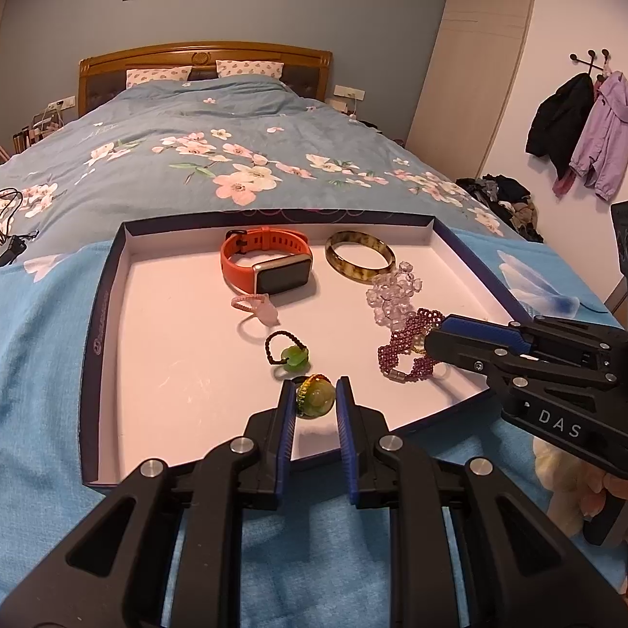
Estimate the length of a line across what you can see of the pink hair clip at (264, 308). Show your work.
True size ~ 2.8 cm
Endpoints: (241, 295), (278, 317)
Apparent size = sqrt((278 - 241)**2 + (317 - 295)**2) = 43 px
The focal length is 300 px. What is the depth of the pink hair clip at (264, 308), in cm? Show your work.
Depth = focal length * true size / apparent size = 300 * 2.8 / 43 = 19.5 cm
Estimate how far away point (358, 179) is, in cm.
65.9
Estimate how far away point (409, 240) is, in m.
0.290
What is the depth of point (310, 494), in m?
0.118
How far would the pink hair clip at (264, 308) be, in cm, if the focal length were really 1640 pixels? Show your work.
Depth = focal length * true size / apparent size = 1640 * 2.8 / 43 = 106.8 cm
